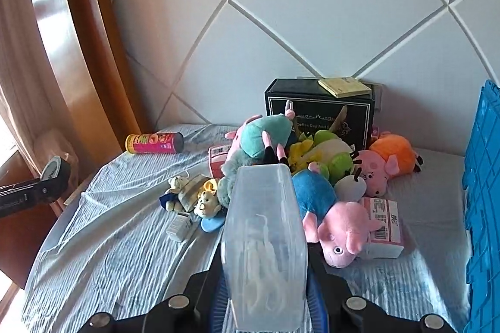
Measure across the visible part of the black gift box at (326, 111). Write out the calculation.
Physical size ≈ 28.0 cm
Edge pixels: (264, 100), (373, 120)
Apparent size = √((373 − 264)² + (120 − 100)²) = 111 px
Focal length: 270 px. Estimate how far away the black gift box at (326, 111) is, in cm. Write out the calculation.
Depth = focal length × physical size ÷ apparent size = 270 × 28.0 ÷ 111 = 68.1 cm
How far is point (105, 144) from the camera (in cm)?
102.2
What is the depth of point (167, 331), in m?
0.065
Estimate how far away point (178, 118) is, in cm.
99.2
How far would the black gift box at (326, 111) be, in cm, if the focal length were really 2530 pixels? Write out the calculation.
Depth = focal length × physical size ÷ apparent size = 2530 × 28.0 ÷ 111 = 638.2 cm
